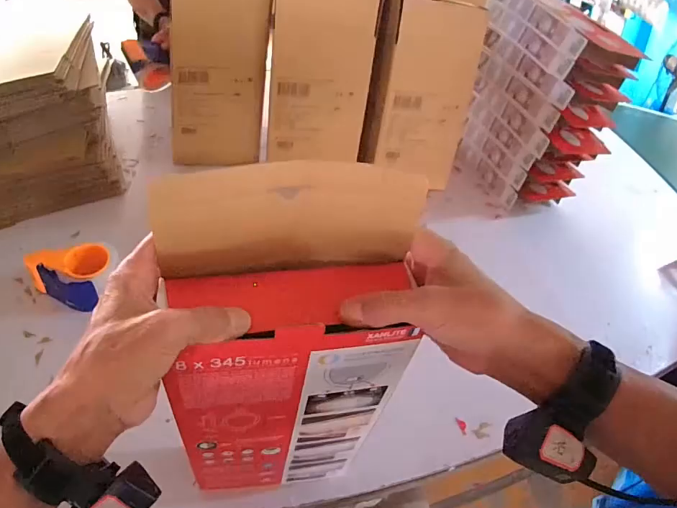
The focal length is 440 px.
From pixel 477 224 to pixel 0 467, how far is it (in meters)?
0.91

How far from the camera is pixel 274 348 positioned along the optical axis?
275 mm

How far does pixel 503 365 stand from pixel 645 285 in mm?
895

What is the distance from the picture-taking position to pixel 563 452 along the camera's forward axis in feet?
0.78

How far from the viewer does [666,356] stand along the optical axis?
73.8 centimetres

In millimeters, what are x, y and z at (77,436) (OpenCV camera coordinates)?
(-146, 105, 203)

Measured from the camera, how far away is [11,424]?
0.20 metres

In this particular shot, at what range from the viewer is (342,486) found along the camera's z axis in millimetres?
501

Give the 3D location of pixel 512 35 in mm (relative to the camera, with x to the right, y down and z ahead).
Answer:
(382, -459, 808)

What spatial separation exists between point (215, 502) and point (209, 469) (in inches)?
3.57

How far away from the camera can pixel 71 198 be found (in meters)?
0.76

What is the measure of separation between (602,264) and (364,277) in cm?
84.1

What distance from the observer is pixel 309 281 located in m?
0.31

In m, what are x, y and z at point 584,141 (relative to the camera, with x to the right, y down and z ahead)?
(0.542, -0.243, 0.834)

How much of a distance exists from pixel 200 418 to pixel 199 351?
9.8 centimetres

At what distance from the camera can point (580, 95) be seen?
2.487ft

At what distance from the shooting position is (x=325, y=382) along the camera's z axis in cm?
31.7
